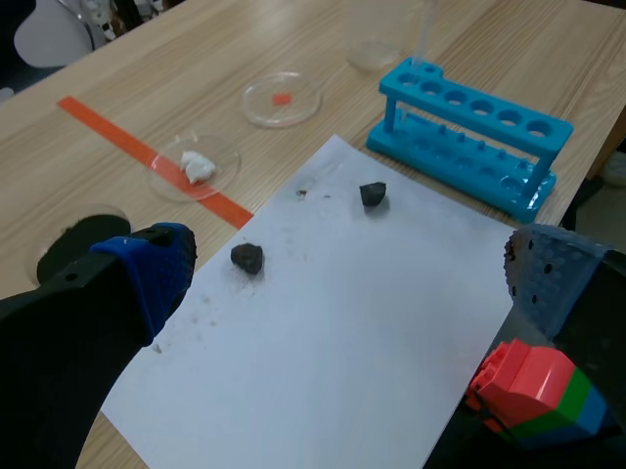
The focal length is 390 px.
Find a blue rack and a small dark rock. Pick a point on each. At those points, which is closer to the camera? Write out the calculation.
Blue rack: pixel (499, 178), depth ≈ 32.9 cm
Small dark rock: pixel (246, 256), depth ≈ 29.8 cm
Depths: 29.8 < 32.9
Answer: small dark rock
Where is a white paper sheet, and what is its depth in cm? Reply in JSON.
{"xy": [334, 361], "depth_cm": 26.5}
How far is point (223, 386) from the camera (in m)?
0.260
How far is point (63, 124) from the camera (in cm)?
43.7
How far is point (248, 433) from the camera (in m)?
0.242
